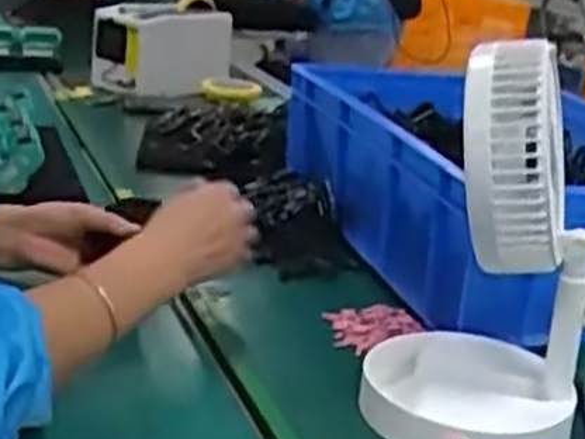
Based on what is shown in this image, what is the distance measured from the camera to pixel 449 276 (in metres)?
0.932

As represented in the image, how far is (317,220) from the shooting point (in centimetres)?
114.4

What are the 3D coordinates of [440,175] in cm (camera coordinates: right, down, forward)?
(13.4, -4.0, 91.3)

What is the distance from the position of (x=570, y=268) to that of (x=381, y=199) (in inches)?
14.33

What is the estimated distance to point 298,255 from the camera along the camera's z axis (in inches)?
42.23

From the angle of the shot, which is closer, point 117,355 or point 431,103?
point 117,355

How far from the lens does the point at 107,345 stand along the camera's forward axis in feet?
2.631

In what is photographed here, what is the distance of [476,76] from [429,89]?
0.700 meters

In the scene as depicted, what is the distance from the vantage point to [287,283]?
101.4 centimetres

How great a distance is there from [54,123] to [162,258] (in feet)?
2.166

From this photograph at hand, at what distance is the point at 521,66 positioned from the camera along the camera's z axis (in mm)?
685

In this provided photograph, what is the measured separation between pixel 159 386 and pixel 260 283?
0.217m

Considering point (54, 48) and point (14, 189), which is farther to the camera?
point (54, 48)

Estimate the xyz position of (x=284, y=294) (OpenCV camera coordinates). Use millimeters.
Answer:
(-7, 73, 991)

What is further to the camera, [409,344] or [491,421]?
[409,344]

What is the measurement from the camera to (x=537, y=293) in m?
0.883

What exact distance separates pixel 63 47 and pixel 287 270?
36.79 inches

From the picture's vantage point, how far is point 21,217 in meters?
0.947

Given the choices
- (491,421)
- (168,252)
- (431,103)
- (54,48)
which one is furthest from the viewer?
(54,48)

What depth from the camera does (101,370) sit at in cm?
80.0

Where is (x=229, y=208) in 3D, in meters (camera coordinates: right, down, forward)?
(-0.052, -0.009, 0.852)

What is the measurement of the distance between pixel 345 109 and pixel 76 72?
33.75 inches

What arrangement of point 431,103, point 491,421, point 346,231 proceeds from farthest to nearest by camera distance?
point 431,103, point 346,231, point 491,421
